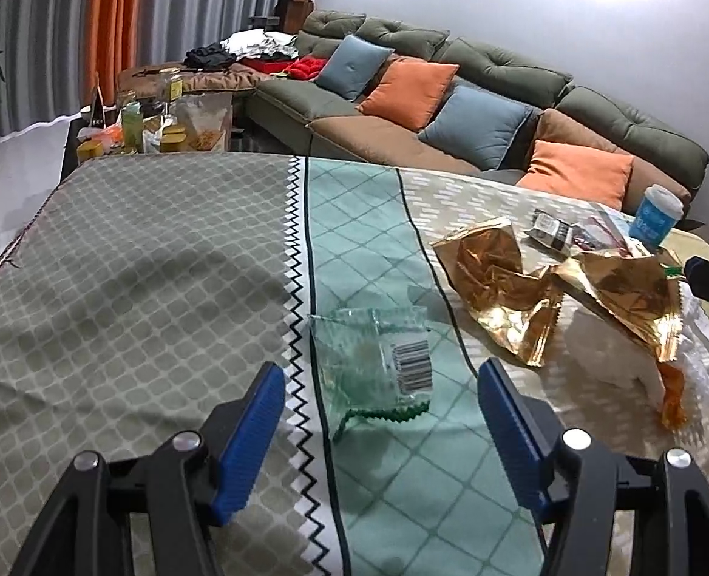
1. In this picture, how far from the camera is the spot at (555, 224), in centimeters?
31.9 cm
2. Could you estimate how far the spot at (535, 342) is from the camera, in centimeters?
20.5 cm
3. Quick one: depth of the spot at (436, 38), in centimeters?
170.6 cm
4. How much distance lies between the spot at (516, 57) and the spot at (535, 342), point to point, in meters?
1.770 m
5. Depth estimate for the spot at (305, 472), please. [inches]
5.2 in
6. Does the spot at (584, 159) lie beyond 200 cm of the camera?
no
